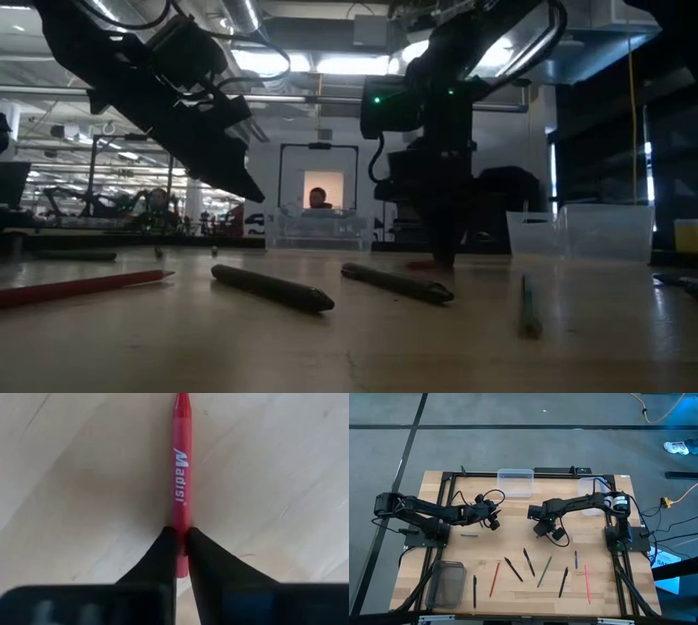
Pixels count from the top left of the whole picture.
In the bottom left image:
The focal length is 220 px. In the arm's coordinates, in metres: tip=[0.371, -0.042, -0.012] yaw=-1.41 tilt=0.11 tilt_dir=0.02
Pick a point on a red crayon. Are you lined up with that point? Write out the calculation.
Red crayon: at (180, 462)
Where the gripper would land: (179, 540)
Error right in the image ≈ -0.001 m
Error up in the image ≈ 0.040 m
Image right, in the arm's axes = (cos(yaw), sin(yaw)) = (cos(-1.41), sin(-1.41)) = (0.160, -0.987)
Image up, in the arm's axes = (-sin(yaw), cos(yaw)) = (0.987, 0.160)
Move = error right × image right + error up × image up = -0.001 × (0.160, -0.987) + 0.040 × (0.987, 0.160) = (0.039, 0.007) m
Target = tip + move = (0.371, -0.042) + (0.039, 0.007) = (0.410, -0.035) m
Distance to move = √(0.039² + 0.007²) = 0.040 m
Lined up (within 0.02 m)? 0.040 ≥ 0.02, so no
